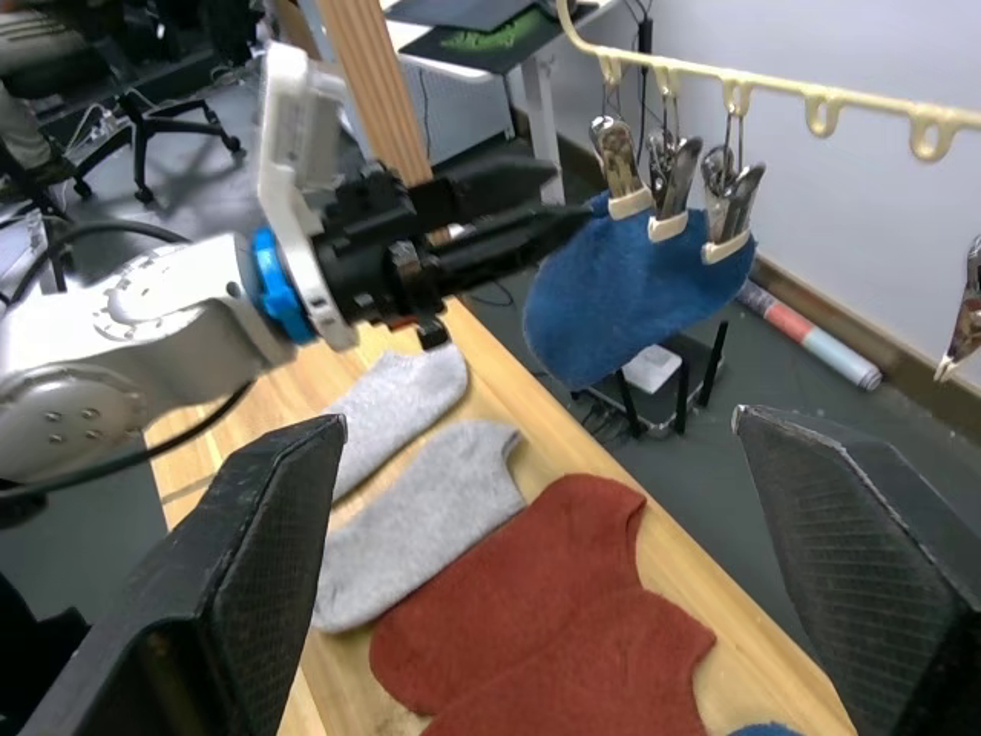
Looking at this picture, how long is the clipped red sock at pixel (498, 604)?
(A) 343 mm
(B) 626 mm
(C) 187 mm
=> (C)
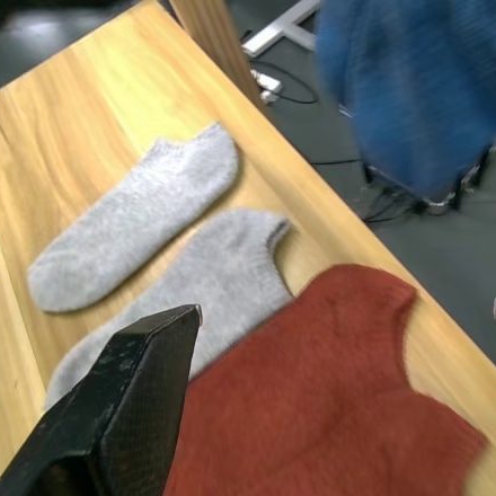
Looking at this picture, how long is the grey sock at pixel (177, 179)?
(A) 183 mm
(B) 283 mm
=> (A)
